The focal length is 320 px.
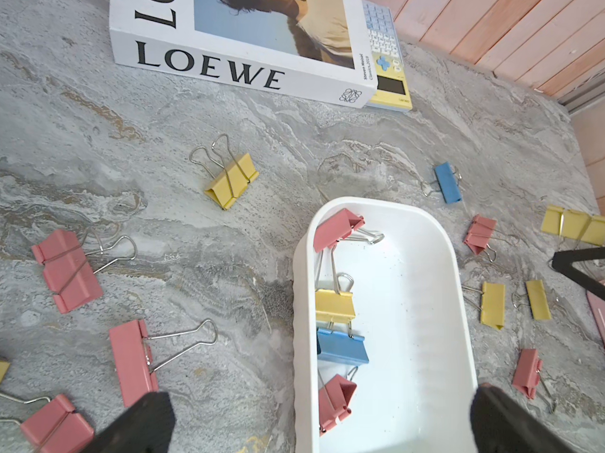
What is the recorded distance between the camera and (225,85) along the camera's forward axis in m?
0.336

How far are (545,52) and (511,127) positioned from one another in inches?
6.47

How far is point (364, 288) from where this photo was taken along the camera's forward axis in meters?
0.331

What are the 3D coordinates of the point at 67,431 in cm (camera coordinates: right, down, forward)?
(-14.8, 12.2, 21.4)

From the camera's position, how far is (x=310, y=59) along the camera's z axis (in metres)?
0.336

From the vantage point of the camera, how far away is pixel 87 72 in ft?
0.946

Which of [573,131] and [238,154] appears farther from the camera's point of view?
[573,131]

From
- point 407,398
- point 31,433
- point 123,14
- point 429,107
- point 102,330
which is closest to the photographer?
point 31,433

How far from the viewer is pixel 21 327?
0.750ft

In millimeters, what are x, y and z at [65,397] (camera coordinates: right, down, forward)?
(-155, 106, 223)

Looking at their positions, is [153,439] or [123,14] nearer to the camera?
[153,439]

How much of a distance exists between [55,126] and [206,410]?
0.243 metres

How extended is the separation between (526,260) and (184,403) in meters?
0.465

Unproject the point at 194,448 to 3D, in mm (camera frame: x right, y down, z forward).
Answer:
(-79, 154, 245)

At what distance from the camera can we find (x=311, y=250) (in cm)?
24.8

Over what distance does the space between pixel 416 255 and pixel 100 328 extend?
29.0 centimetres

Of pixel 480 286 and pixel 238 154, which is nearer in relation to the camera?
pixel 238 154

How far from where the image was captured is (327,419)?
0.244 metres

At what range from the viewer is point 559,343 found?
428 millimetres

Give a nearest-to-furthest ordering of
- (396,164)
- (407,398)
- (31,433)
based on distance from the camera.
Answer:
(31,433) → (407,398) → (396,164)

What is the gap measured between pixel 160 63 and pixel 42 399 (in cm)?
26.4

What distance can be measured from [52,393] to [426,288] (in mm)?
320

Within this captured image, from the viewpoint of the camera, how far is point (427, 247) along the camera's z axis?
1.066 ft
